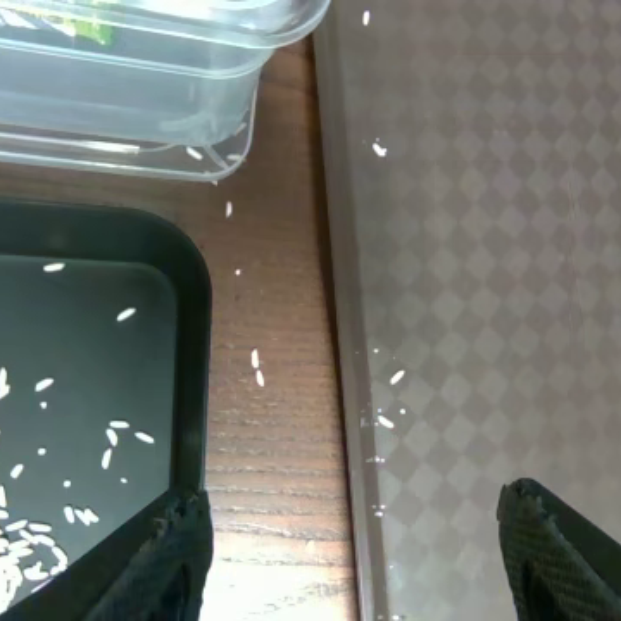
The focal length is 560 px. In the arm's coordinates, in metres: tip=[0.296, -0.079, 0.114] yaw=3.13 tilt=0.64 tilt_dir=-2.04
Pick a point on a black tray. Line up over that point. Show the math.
Black tray: at (33, 326)
Where the gripper would land: (246, 435)
Offset right in the picture: about -0.074 m
Offset up in the picture: about 0.038 m
Picture right, in the arm's axes = (cos(yaw), sin(yaw)) = (cos(3.13), sin(3.13)) = (-1.000, 0.012)
Picture up, in the arm's axes = (-sin(yaw), cos(yaw)) = (-0.012, -1.000)
Move = offset right * picture right + offset up * picture up = -0.074 * (-1.000, 0.012) + 0.038 * (-0.012, -1.000) = (0.074, -0.039) m
Target = tip + move = (0.296, -0.079) + (0.074, -0.039) = (0.370, -0.118) m
Distance to move = sqrt(0.074^2 + (-0.039)^2) = 0.084 m
Lined up before moving (within 0.02 m)? 0.084 >= 0.02, so no
